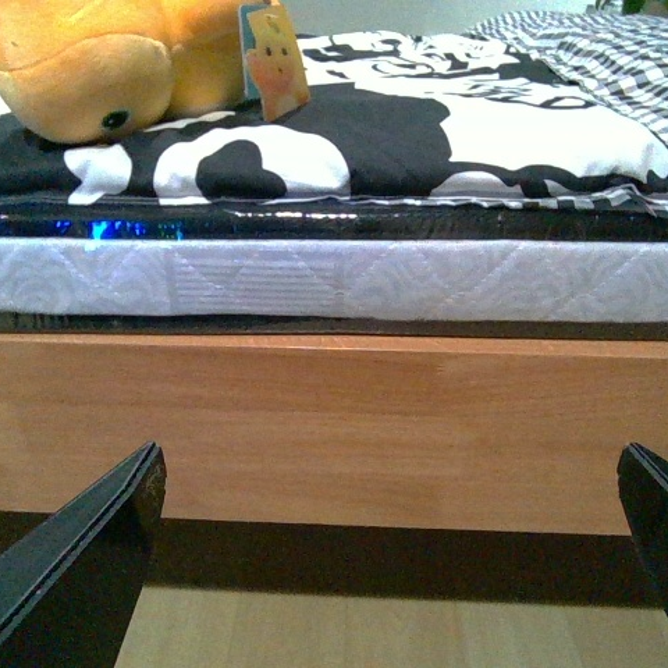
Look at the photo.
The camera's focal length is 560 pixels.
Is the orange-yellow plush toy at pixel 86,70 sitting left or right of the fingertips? left
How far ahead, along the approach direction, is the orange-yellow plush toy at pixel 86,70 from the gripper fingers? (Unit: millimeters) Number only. 289
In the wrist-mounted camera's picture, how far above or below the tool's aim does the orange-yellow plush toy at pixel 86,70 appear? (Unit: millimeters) 45 up
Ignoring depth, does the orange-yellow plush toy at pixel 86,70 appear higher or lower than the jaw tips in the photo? higher
